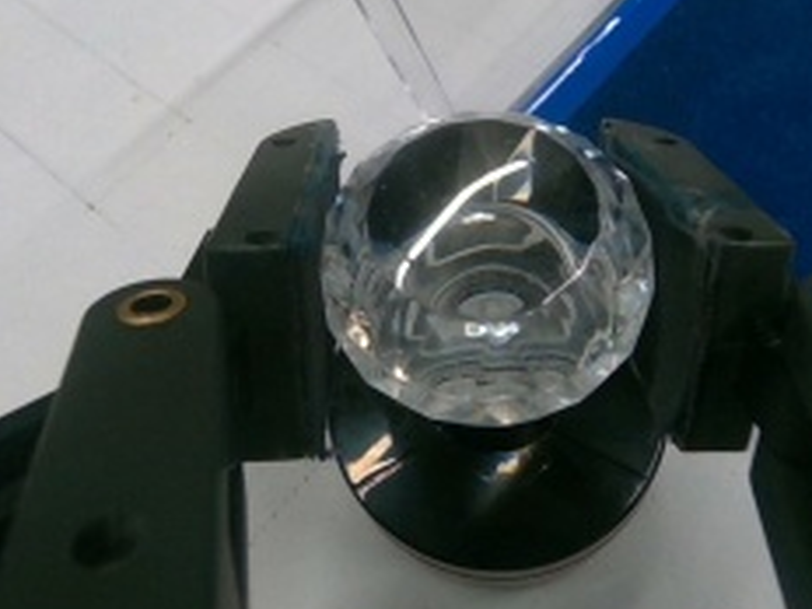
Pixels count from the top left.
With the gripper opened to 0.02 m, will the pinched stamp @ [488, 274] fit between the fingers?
No.
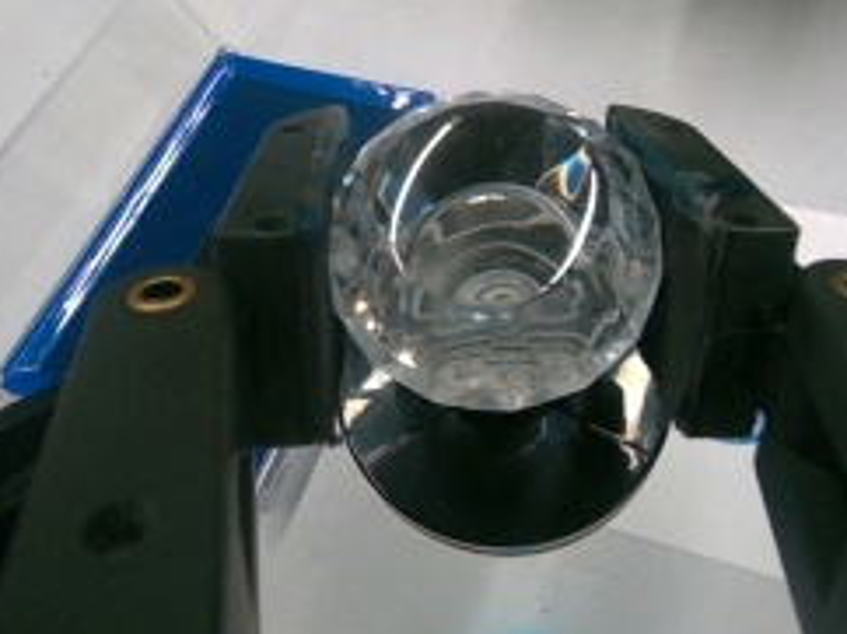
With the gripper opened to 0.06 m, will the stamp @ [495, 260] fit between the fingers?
Yes.
